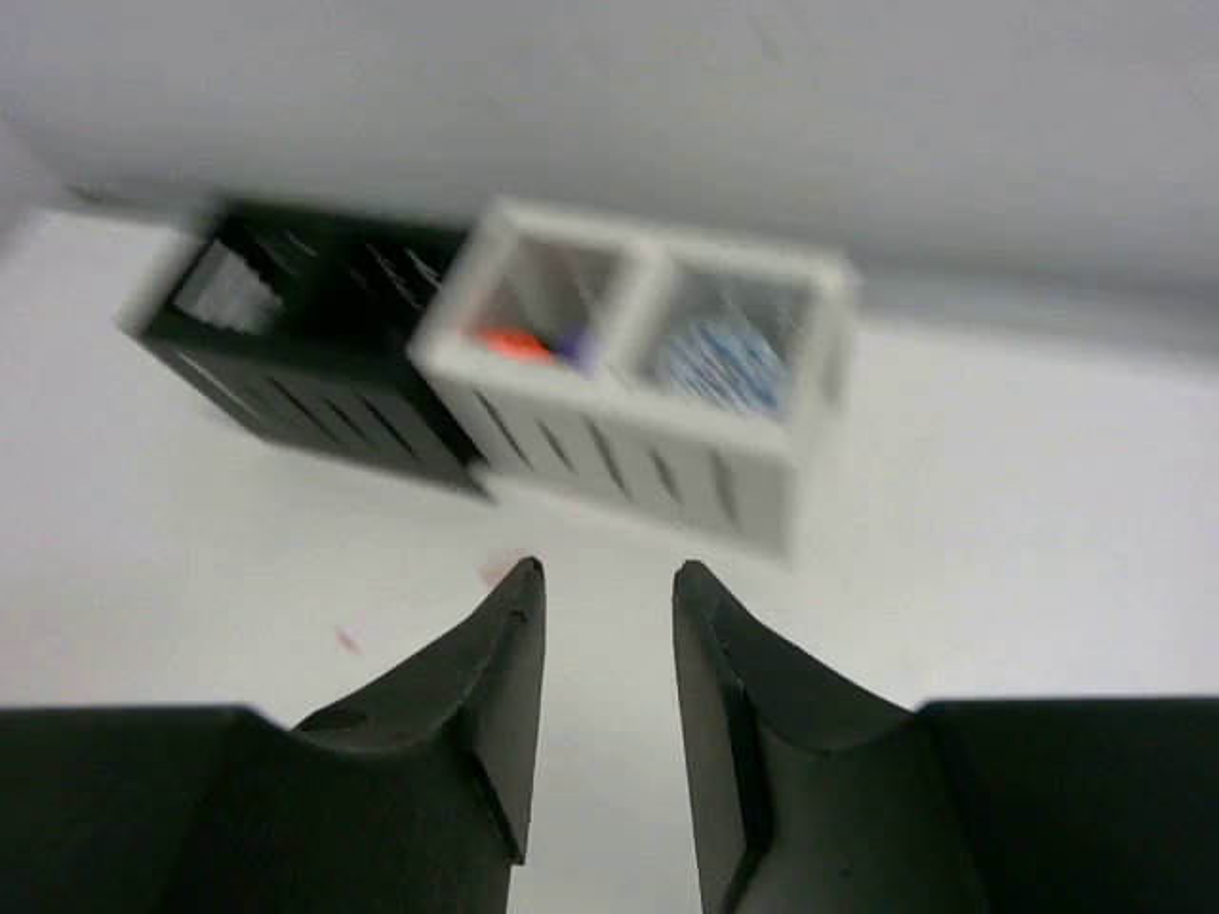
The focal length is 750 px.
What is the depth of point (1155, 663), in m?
0.361
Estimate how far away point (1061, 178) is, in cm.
43.5
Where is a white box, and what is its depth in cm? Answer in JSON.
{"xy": [595, 427], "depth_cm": 35.7}
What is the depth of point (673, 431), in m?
0.330
